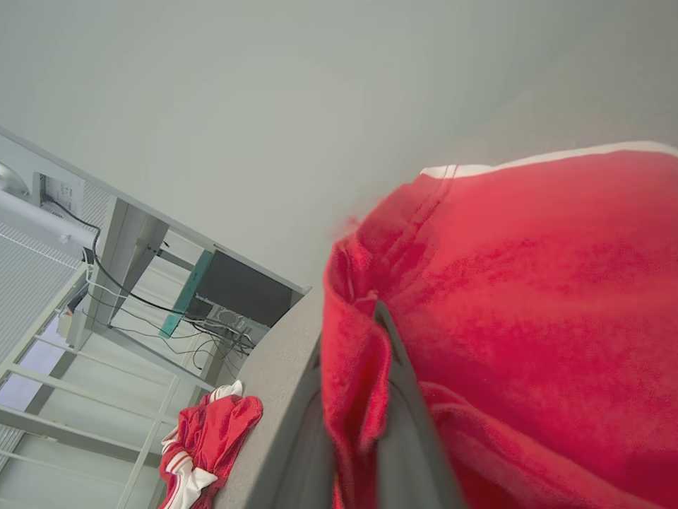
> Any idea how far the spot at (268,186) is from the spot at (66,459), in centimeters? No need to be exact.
229 cm
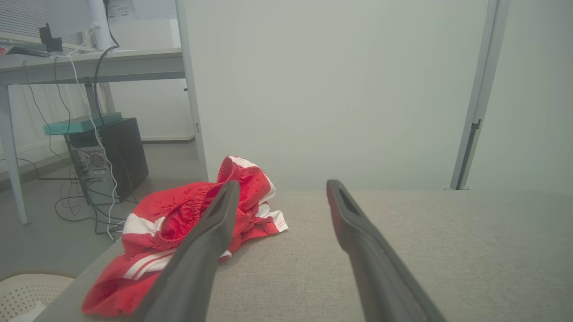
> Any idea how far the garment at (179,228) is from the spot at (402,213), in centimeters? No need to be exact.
38 cm
